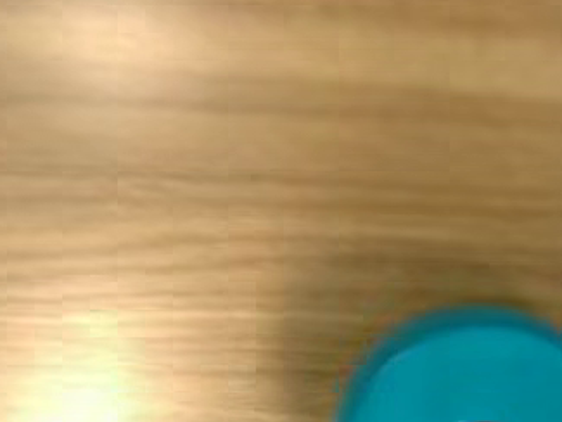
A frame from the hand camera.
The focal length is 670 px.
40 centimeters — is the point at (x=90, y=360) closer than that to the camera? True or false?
True
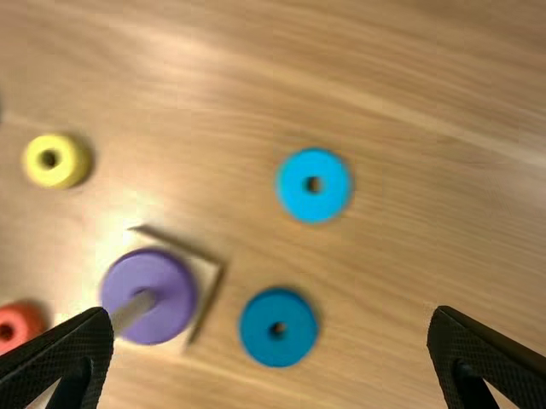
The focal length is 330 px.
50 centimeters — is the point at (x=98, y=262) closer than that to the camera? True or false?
True
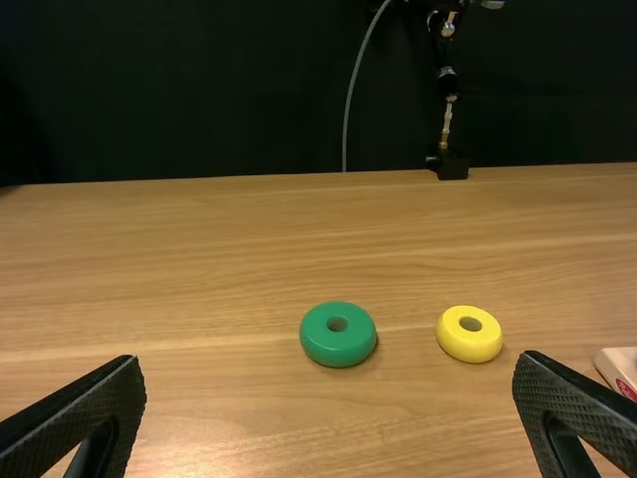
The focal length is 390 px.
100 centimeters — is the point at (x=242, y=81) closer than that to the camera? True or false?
True
